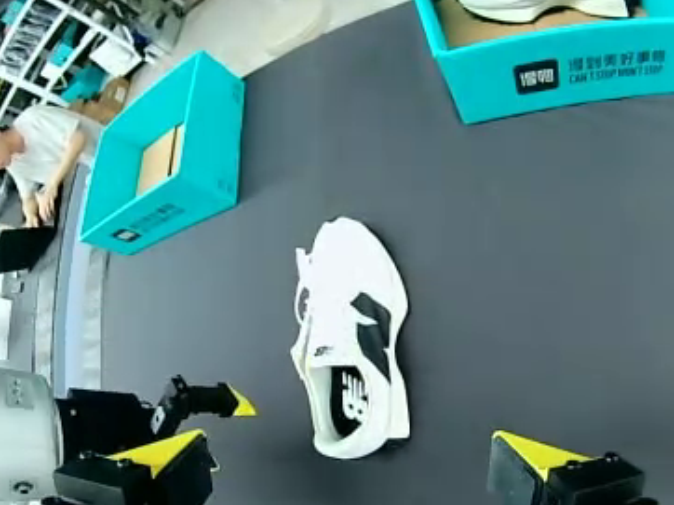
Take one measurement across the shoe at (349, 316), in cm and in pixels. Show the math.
True span ≈ 28.6 cm
Edges: (348, 218), (352, 459)
Apparent span = √((352 - 348)² + (459 - 218)²) = 241 px
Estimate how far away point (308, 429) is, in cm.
51.3
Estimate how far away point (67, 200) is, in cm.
116.5
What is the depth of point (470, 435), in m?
0.415
